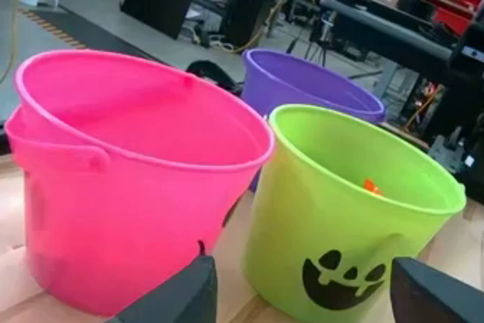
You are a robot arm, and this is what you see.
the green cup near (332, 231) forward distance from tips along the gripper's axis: 16.1 centimeters
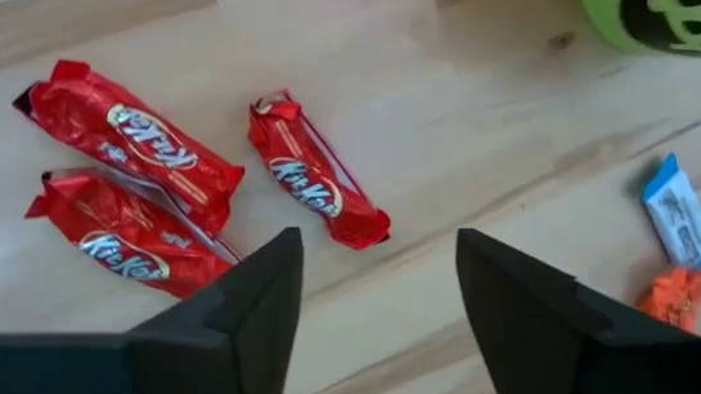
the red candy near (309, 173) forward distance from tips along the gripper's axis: 6.8 centimeters
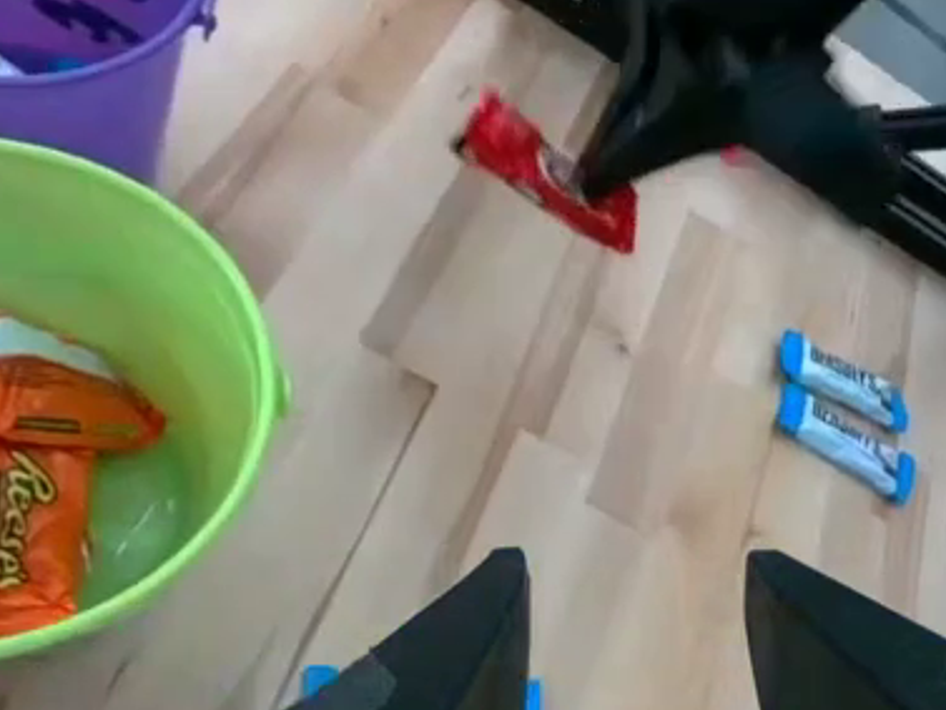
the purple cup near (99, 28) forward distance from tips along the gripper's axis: 29.7 centimeters
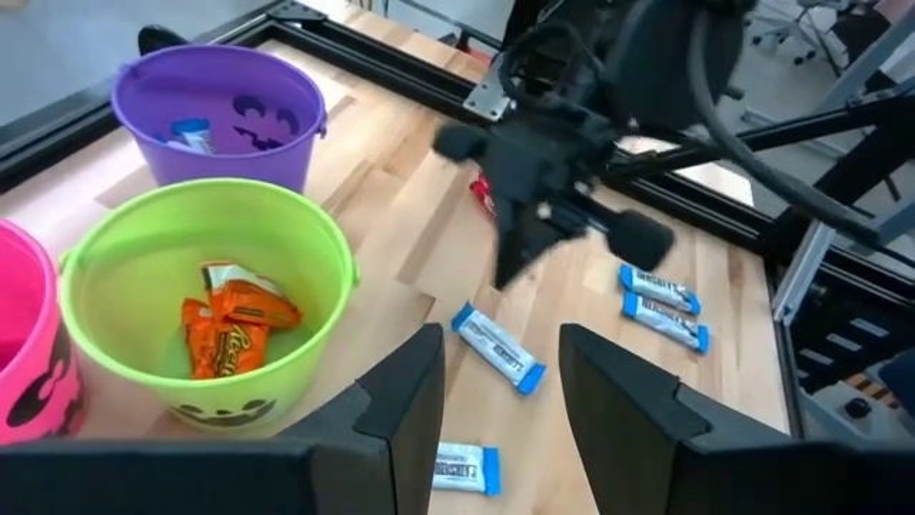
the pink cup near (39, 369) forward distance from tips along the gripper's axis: 9.7 centimeters
